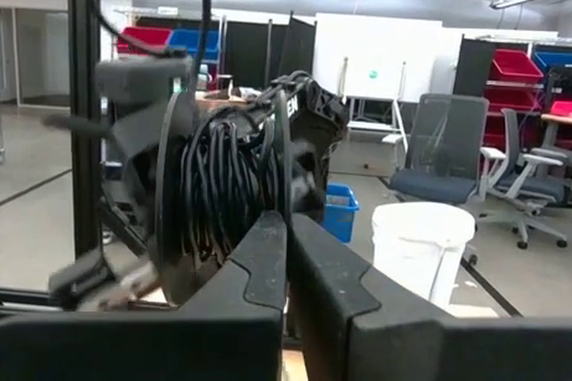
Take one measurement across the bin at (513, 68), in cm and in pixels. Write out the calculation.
True size ~ 44.9 cm
Edge pixels: (492, 64), (536, 68)
Size in pixels = sqrt((536 - 492)**2 + (68 - 64)**2) = 44 px
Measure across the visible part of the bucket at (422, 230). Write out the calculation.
True size ~ 40.4 cm
Edge pixels: (372, 230), (460, 261)
Size in pixels = sqrt((460 - 372)**2 + (261 - 230)**2) = 93 px
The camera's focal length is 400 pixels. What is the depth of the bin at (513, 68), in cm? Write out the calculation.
Distance from the camera = focal length * true size / size in pixels = 400 * 44.9 / 44 = 408.2 cm
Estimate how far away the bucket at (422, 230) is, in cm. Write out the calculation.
Distance from the camera = focal length * true size / size in pixels = 400 * 40.4 / 93 = 173.8 cm
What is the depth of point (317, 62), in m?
4.899
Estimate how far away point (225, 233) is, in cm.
11.9
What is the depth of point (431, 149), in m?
2.982
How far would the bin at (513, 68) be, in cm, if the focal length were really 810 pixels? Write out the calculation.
Distance from the camera = focal length * true size / size in pixels = 810 * 44.9 / 44 = 826.6 cm
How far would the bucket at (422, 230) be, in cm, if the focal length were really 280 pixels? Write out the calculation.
Distance from the camera = focal length * true size / size in pixels = 280 * 40.4 / 93 = 121.6 cm
